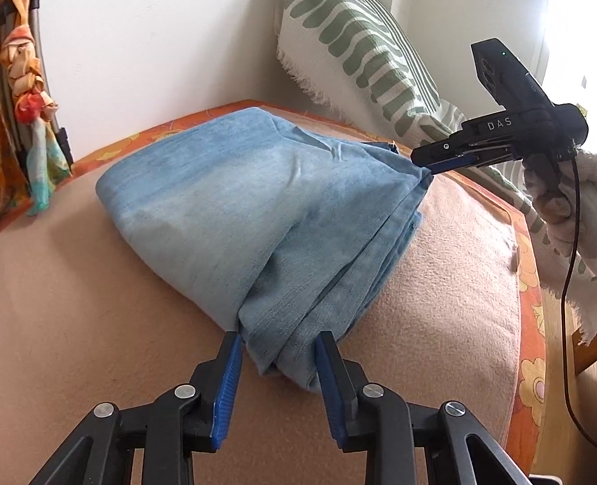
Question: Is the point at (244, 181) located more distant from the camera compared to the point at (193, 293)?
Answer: yes

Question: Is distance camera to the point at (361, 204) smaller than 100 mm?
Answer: no

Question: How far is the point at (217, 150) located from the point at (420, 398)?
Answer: I get 271 mm.

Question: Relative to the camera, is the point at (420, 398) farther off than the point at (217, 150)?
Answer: no

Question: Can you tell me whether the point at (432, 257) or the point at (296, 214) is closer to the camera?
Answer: The point at (296, 214) is nearer.

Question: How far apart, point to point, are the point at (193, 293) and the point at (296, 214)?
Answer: 82 mm or so.

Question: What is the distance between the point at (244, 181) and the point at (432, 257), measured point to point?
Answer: They're about 187 mm apart.

